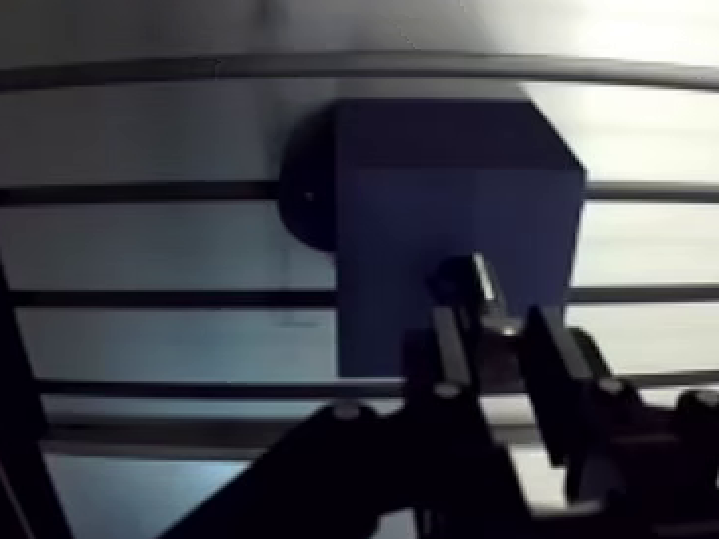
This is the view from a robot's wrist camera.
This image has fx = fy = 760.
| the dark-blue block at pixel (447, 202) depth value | 22.2 cm |
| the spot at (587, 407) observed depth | 13.2 cm |
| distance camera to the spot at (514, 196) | 22.2 cm |
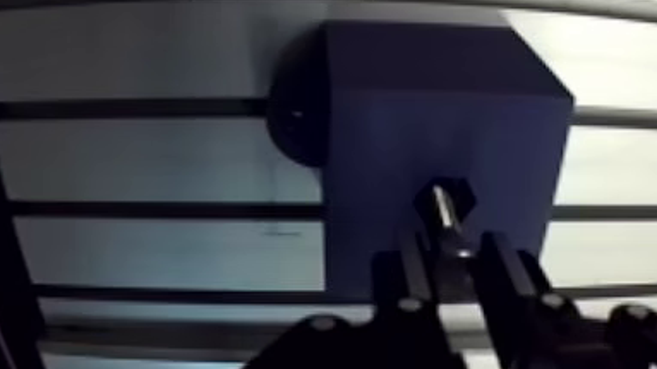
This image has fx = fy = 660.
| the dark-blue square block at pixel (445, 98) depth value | 19.1 cm |
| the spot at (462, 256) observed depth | 18.2 cm |
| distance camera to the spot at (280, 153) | 27.8 cm |
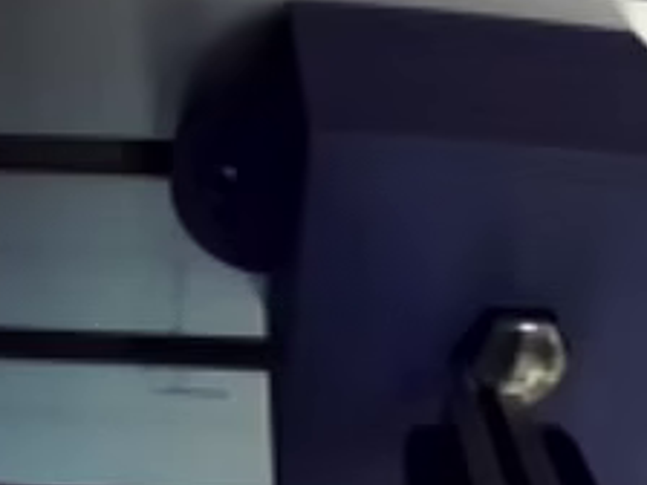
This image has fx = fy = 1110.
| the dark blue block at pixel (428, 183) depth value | 16.9 cm |
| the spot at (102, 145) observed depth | 24.4 cm |
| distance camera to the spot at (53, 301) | 25.5 cm |
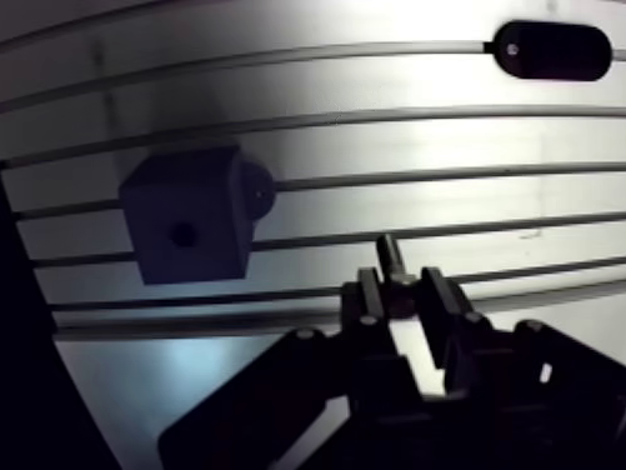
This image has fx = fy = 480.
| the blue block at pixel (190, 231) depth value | 30.9 cm |
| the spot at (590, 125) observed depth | 34.6 cm |
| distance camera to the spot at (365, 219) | 38.4 cm |
